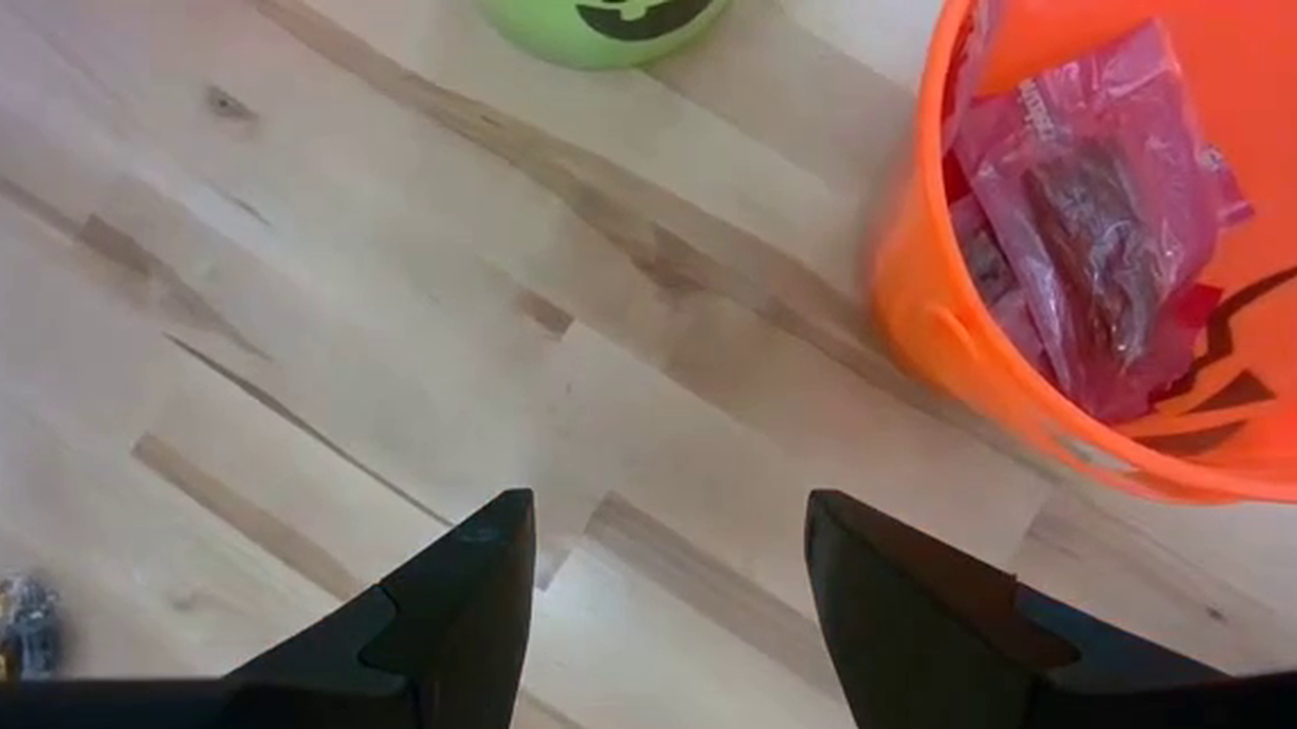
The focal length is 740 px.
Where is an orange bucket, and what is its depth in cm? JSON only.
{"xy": [1245, 439], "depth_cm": 18.2}
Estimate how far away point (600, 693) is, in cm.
26.1
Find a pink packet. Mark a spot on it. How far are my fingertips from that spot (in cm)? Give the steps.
Where the fingertips would meet: at (690, 534), depth ≈ 10.9 cm
Pink packet: at (1109, 194), depth ≈ 22.2 cm
Forward = object depth - fingertip depth = 22.2 - 10.9 = 11.3 cm
Right of the fingertips ≈ 13.9 cm
Down from the fingertips ≈ -8.4 cm
Distance = sqrt(forward^2 + right^2 + down^2) = sqrt(11.3^2 + 13.9^2 + (-8.4)^2) = 19.8 cm
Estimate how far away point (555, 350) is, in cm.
26.5
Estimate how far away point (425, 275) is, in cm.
26.8
